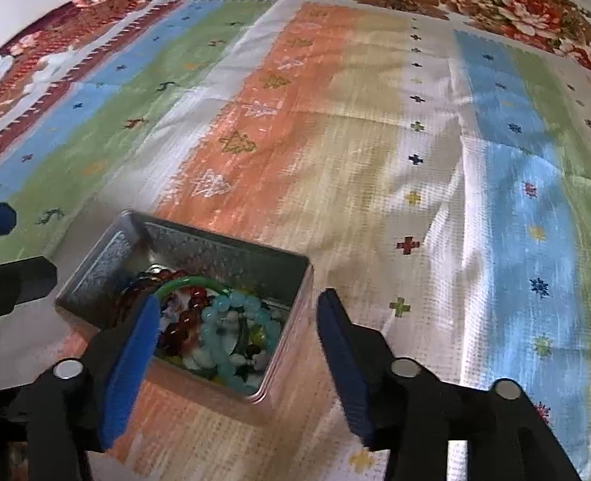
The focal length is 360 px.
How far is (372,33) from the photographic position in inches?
21.70

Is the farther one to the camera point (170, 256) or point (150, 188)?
point (150, 188)

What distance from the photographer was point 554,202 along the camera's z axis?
12.79 inches

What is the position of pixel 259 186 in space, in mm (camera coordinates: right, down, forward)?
(-34, -51, 341)

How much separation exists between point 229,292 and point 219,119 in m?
0.24

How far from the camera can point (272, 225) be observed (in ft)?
1.02

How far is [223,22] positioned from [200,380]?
65.0 centimetres

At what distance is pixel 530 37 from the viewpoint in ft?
2.00

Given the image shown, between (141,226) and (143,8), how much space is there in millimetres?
742

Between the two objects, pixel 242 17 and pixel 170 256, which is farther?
pixel 242 17

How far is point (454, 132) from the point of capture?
384 mm

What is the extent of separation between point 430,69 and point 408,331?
0.41 m

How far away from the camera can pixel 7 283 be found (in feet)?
0.32

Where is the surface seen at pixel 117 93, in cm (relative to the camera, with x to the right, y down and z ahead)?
(-25.4, -21.2, 44.5)

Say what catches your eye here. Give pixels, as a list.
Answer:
- pale blue bead bracelet (224, 319)

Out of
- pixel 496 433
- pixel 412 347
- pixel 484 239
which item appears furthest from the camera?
pixel 484 239

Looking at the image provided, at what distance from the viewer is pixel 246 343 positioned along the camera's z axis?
0.24 meters

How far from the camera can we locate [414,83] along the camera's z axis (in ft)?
1.47
